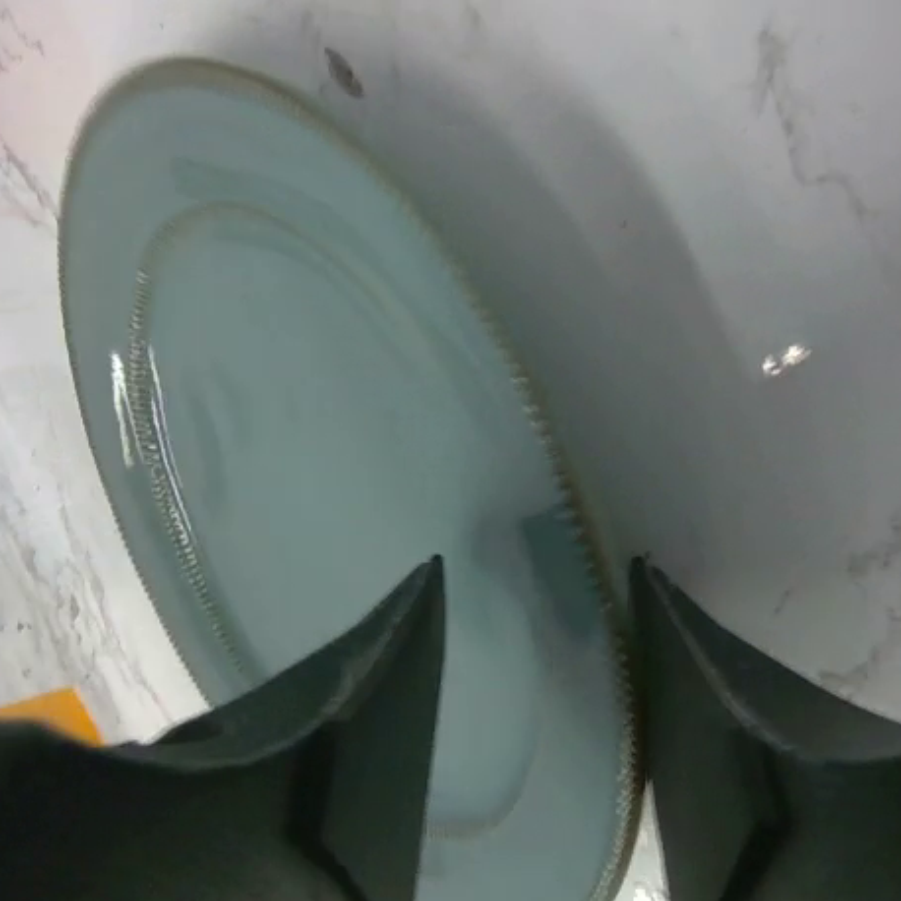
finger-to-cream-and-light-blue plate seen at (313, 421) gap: 7.3 cm
